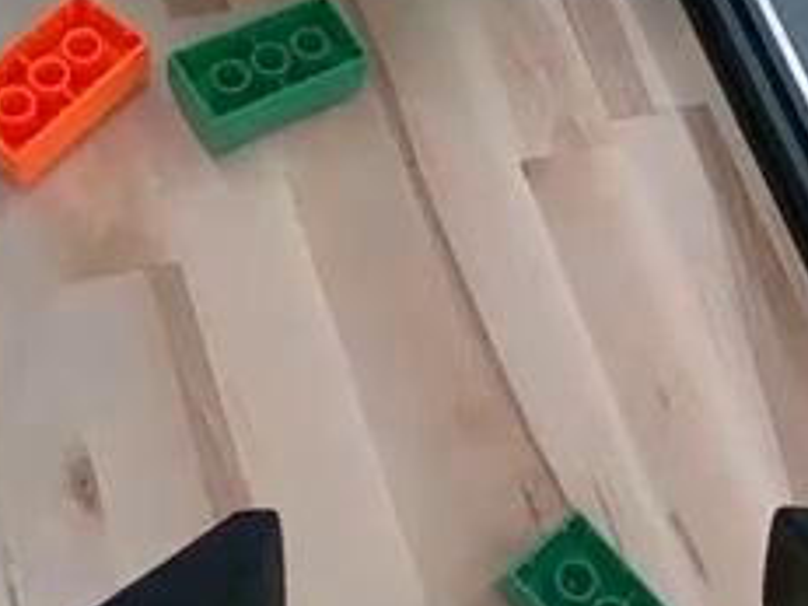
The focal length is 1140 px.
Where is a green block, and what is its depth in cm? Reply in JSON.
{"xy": [578, 593], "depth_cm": 35.6}
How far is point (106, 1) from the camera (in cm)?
41.7
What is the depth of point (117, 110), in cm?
40.2
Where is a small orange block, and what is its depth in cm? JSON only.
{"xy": [36, 99], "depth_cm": 37.3}
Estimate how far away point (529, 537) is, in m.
0.378
